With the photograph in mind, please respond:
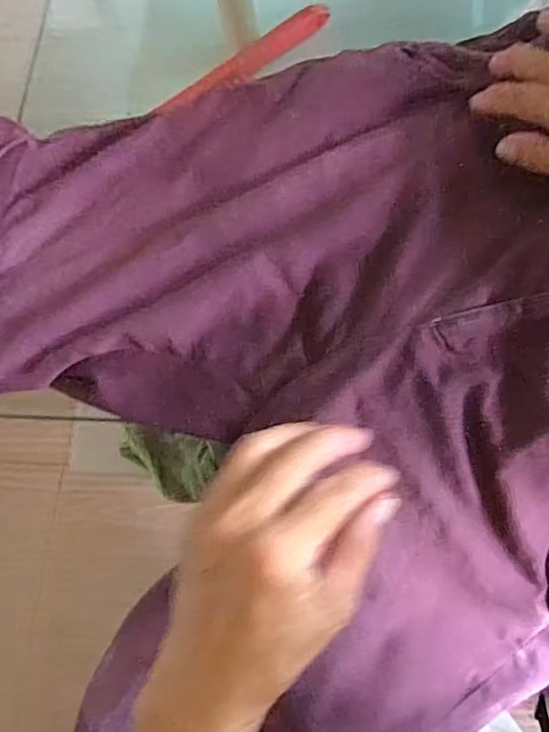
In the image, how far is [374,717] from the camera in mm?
336

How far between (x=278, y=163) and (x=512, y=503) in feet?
0.947

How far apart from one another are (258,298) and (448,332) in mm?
127

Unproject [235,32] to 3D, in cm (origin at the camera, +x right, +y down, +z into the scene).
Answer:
(-3.8, -37.9, 74.6)

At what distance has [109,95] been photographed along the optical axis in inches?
48.75

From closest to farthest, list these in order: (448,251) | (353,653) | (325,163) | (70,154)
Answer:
(353,653) → (448,251) → (325,163) → (70,154)

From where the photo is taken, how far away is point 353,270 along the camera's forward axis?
0.406m

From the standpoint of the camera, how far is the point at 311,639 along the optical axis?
0.245 m

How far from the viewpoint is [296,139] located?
451mm

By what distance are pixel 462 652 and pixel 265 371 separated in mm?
227

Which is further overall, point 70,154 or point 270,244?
point 70,154

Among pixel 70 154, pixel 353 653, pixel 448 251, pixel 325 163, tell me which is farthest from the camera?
pixel 70 154

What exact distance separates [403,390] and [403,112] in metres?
0.209

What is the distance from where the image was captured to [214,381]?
40.1 centimetres

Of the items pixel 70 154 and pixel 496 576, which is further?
pixel 70 154

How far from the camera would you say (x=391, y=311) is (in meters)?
0.385

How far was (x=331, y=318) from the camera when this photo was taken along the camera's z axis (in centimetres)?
39.8

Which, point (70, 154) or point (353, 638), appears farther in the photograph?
point (70, 154)

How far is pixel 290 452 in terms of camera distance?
0.276 meters

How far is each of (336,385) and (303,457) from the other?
0.109 meters

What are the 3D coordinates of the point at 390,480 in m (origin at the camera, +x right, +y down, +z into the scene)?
(0.058, 0.058, 0.283)

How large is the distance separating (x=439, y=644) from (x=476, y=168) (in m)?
0.319

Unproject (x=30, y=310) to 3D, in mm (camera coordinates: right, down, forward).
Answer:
(-157, -33, 416)
